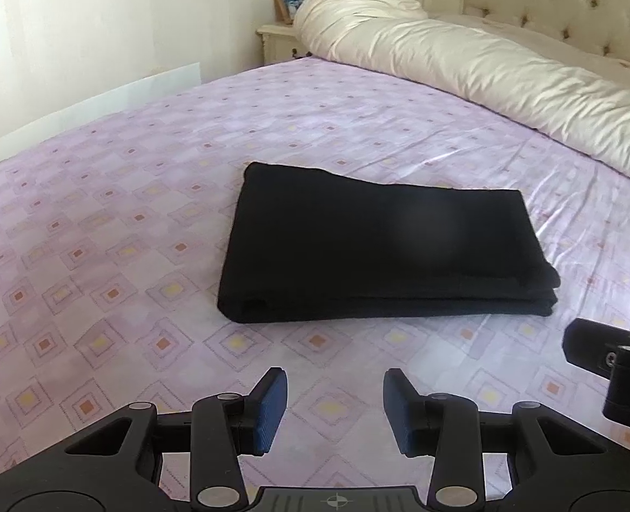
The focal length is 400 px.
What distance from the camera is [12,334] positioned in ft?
0.924

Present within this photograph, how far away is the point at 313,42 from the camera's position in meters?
0.956

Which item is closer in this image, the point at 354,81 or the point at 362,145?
the point at 362,145

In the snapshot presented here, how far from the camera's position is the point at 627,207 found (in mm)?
473

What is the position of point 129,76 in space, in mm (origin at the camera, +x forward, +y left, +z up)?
(1288, 699, 682)

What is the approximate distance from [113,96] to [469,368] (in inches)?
57.71

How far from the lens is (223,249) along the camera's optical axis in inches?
14.37

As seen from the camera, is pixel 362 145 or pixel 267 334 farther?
pixel 362 145

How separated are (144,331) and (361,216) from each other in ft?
0.693

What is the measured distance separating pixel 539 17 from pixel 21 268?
1564 mm

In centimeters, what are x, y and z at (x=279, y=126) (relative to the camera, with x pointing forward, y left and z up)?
(59.3, 5.5, 19.9)

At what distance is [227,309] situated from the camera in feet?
0.957

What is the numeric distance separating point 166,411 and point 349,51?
2.947 ft

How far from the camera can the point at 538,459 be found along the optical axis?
63 mm

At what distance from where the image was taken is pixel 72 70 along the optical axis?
1110 millimetres

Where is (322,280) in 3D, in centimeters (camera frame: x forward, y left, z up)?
(30.2, -0.6, -1.8)

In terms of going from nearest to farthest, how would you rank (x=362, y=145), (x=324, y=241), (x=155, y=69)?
(x=324, y=241), (x=362, y=145), (x=155, y=69)

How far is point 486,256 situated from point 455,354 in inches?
3.66

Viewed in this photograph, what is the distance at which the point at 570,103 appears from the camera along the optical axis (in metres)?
0.584

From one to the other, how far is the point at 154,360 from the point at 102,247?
16.2 cm

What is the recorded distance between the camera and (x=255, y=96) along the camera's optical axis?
71.8 cm

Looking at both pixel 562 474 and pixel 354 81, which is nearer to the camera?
pixel 562 474

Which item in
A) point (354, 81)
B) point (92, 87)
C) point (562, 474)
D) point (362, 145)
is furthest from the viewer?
point (92, 87)
